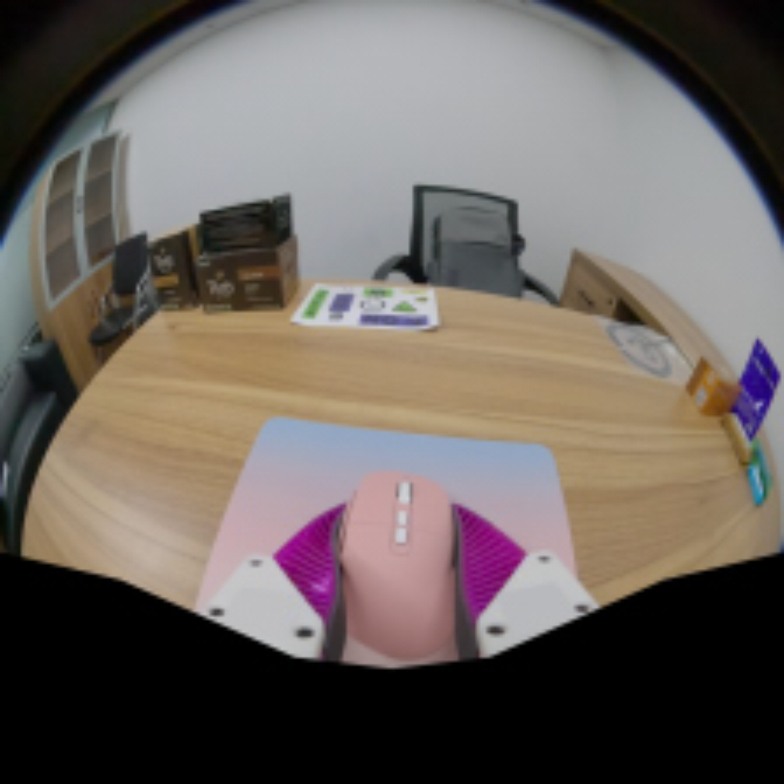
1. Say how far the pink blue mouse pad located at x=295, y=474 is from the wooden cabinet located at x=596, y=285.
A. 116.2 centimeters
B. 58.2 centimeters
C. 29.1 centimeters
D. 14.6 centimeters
A
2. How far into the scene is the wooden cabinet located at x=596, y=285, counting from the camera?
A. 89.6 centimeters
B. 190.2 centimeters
A
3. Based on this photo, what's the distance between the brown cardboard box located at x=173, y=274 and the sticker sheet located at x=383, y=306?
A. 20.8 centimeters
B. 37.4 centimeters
B
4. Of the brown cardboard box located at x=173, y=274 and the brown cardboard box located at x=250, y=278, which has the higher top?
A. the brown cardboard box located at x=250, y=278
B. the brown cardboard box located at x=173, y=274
B
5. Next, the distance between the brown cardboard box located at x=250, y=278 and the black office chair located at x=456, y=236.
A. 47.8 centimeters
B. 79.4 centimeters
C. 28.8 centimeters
B
